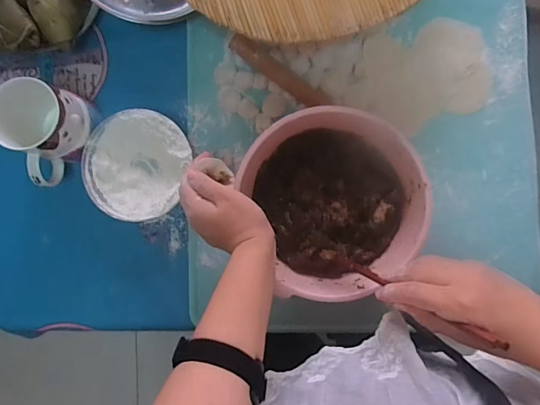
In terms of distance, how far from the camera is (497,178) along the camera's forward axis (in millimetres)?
569

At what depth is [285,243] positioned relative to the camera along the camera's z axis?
0.519 m

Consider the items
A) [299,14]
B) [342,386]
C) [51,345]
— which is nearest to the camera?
[342,386]

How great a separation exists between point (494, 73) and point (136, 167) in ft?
1.659

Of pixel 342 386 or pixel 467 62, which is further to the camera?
pixel 467 62

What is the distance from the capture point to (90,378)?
5.722 ft

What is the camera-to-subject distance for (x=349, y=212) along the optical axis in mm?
524

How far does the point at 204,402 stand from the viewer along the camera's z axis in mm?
303

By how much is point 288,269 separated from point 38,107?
14.45 inches

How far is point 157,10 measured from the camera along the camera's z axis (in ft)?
1.795

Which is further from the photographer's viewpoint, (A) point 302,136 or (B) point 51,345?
(B) point 51,345

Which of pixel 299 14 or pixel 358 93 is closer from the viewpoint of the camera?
pixel 299 14

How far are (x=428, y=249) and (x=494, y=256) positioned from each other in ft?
0.276

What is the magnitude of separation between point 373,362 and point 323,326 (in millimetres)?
149

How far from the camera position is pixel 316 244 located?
51.4cm

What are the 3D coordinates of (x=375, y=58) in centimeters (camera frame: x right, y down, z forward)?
(14.4, -20.0, 56.5)

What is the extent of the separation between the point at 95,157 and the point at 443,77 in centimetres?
48.0

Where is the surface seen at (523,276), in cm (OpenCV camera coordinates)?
(33.0, 9.4, 57.1)

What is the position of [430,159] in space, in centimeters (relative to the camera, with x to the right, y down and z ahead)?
(21.6, -5.9, 56.8)

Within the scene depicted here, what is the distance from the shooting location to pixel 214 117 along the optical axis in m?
0.569

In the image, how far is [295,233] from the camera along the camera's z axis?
1.693 feet

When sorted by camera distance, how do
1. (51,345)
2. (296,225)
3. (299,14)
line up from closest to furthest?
1. (299,14)
2. (296,225)
3. (51,345)

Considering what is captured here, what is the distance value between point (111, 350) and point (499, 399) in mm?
1758
